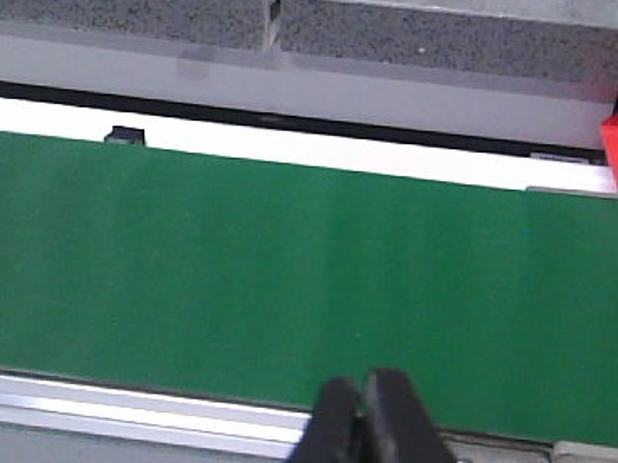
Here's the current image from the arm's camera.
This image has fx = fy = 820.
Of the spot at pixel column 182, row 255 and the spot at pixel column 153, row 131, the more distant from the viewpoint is the spot at pixel column 153, row 131.
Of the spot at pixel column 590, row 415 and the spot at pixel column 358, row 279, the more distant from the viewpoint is the spot at pixel column 358, row 279.
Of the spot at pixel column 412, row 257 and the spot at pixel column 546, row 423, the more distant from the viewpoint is the spot at pixel column 412, row 257.
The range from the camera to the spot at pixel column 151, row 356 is 0.266 metres.
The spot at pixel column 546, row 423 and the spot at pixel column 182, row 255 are 0.145 metres apart.
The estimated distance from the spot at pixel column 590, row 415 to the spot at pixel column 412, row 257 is 0.094 metres.
